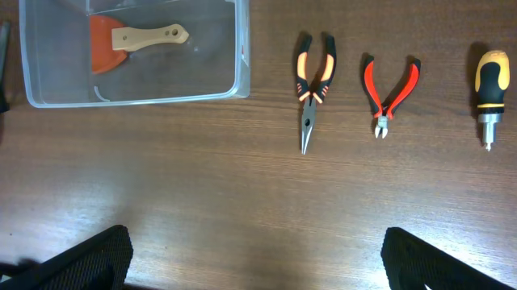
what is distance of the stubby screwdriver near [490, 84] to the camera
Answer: 31.1 centimeters or so.
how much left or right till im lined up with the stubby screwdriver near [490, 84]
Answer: Maybe 27.9 centimeters right.
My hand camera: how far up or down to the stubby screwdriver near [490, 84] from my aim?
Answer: Shift 0.8 centimeters up to line up.
